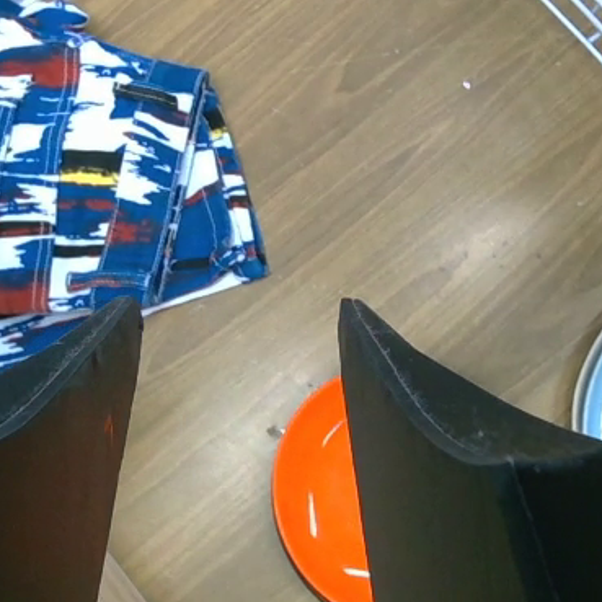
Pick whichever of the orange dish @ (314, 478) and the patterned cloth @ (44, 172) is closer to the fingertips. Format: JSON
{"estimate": "orange dish"}
